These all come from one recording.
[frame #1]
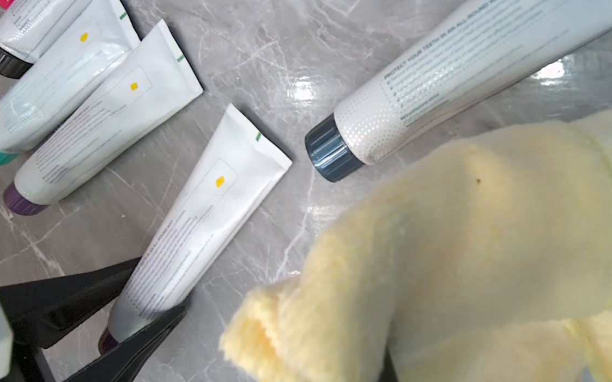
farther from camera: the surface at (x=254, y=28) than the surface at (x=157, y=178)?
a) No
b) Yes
a

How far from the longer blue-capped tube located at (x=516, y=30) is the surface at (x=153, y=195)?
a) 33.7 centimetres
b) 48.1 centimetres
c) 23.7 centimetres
c

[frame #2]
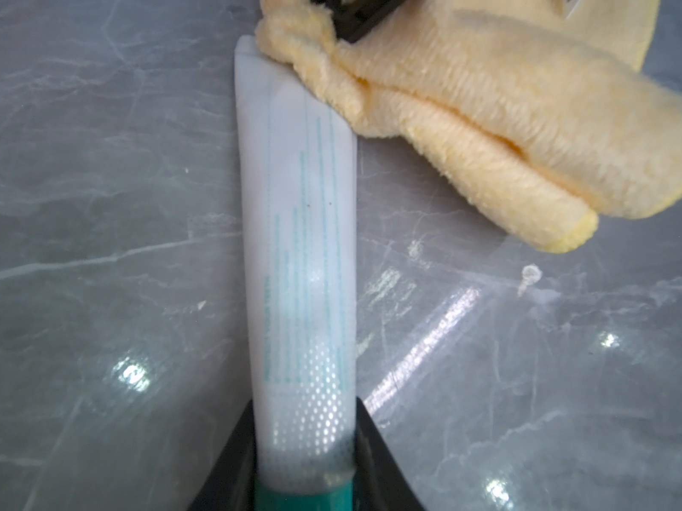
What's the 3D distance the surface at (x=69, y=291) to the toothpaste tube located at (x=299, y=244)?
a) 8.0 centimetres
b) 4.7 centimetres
a

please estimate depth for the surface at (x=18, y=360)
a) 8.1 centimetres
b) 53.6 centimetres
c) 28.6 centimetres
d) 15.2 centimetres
a

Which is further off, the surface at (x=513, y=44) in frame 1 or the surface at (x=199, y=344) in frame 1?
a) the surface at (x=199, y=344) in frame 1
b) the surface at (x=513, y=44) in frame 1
a

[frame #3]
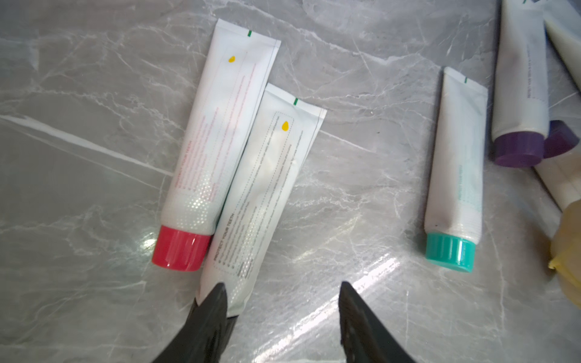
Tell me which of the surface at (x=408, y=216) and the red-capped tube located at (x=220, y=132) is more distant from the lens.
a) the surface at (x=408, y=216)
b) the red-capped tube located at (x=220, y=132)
a

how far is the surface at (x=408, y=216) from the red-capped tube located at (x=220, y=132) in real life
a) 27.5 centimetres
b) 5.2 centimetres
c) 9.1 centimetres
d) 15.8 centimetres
d

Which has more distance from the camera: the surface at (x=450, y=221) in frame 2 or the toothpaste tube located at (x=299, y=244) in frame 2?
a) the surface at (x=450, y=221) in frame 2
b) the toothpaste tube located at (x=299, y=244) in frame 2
a

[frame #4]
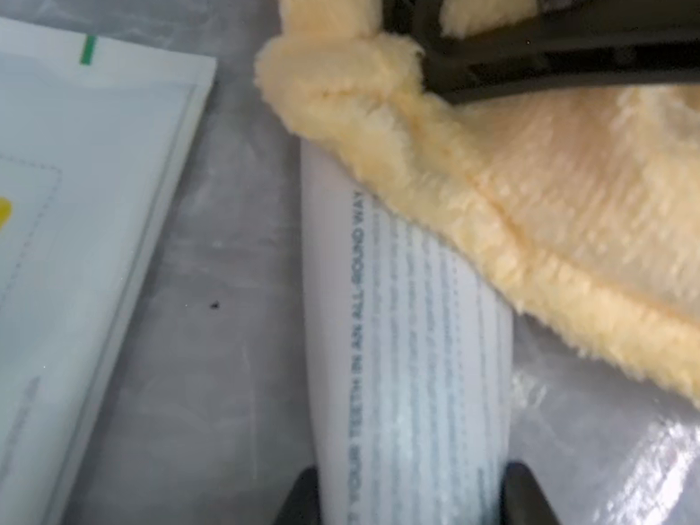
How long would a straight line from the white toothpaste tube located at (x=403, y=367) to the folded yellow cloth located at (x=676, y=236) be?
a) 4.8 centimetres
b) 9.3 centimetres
a

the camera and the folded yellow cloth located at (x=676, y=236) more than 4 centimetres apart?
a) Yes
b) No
a

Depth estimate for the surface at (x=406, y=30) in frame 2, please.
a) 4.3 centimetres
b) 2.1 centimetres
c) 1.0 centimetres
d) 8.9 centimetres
d

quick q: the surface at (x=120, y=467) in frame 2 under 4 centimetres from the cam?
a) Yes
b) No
b

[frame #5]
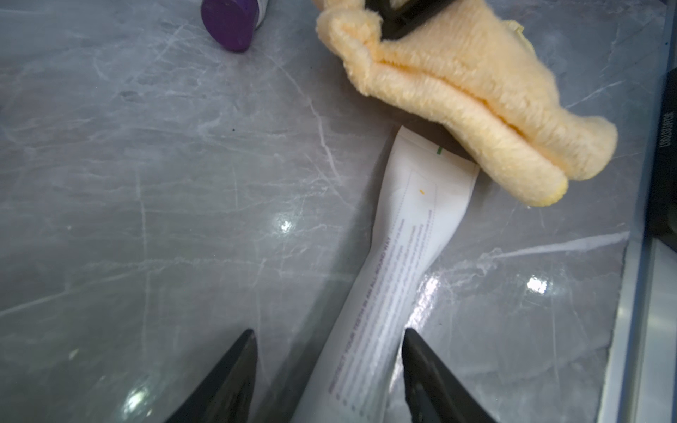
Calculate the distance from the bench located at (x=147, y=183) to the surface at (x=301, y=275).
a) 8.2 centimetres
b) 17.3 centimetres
a

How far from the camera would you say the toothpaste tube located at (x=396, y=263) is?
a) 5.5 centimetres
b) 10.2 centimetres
b

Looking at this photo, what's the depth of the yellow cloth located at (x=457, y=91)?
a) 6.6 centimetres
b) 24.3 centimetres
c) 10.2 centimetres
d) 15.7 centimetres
c

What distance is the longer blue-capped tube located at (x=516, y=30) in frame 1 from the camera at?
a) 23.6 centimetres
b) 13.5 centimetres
b

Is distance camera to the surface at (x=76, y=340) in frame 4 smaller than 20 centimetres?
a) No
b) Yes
b

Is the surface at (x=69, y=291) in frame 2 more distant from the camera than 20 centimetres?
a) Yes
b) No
b

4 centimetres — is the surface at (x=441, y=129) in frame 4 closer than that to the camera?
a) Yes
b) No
b

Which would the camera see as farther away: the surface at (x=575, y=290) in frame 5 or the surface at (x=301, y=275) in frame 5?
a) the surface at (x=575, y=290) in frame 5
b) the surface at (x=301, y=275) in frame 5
a

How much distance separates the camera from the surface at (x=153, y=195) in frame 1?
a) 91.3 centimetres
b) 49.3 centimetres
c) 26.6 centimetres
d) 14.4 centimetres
c

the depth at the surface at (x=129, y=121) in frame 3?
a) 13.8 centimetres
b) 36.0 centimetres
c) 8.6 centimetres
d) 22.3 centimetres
a

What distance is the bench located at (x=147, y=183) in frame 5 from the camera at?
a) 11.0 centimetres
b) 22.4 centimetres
a

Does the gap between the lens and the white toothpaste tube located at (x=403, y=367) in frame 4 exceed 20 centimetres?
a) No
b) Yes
a

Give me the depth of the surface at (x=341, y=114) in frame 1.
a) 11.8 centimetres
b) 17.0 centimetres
b

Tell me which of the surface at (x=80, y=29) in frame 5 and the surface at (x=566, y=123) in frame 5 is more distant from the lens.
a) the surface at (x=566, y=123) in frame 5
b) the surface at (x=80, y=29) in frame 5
b

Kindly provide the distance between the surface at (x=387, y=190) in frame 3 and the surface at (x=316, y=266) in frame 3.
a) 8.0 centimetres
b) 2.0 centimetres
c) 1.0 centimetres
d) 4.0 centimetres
a

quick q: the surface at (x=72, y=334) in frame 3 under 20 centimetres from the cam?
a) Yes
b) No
a

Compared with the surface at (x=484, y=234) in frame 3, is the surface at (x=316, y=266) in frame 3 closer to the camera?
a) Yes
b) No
a

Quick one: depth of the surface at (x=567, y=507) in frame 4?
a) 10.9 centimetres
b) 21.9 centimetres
a

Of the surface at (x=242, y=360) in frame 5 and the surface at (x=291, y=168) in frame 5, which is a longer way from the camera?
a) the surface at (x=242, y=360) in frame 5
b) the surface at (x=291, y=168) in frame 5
b

